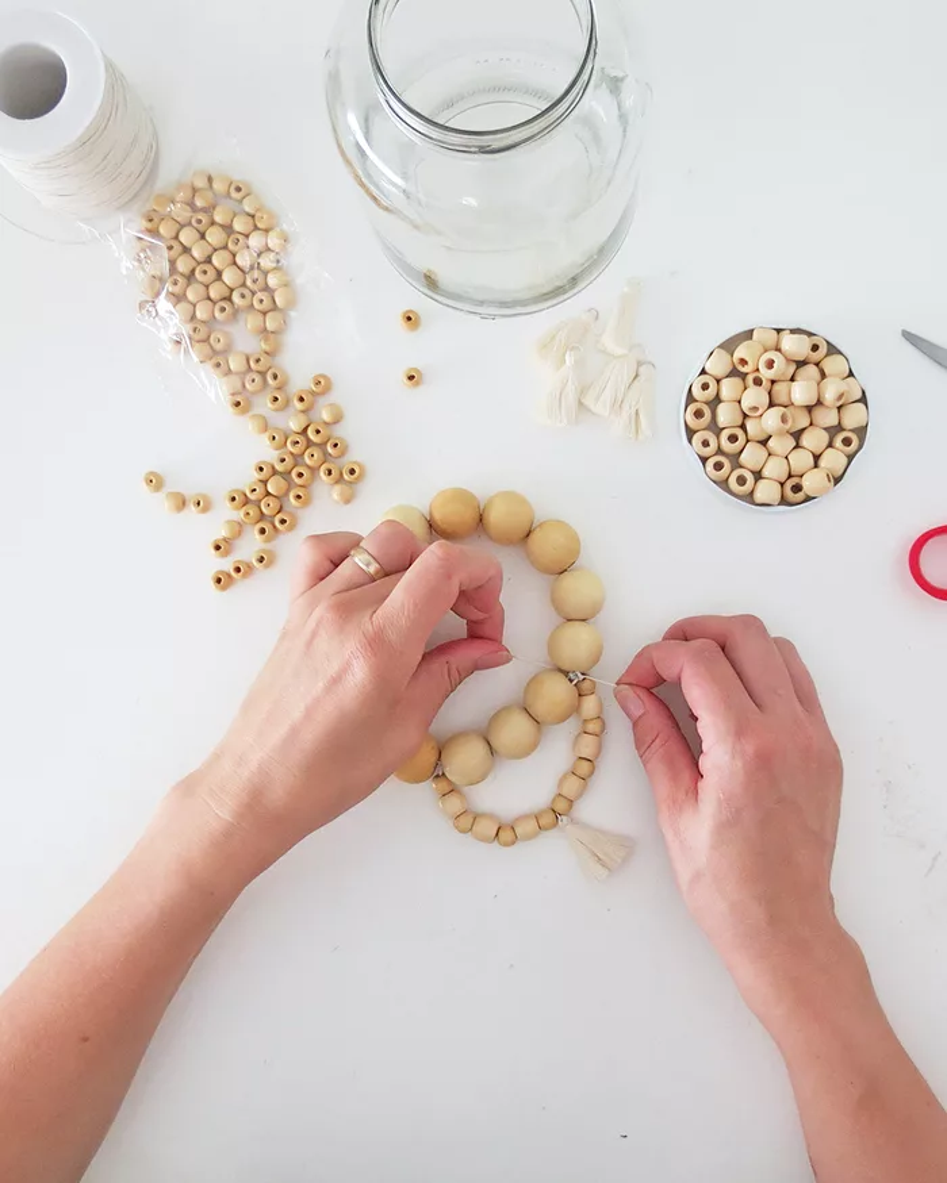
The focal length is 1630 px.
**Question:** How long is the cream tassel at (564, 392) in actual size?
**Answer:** 3.2 cm

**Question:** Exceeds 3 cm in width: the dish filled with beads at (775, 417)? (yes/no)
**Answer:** yes

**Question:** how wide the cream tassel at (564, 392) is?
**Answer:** 1.2 cm

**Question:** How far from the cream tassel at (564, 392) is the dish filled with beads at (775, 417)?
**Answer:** 7.9 cm

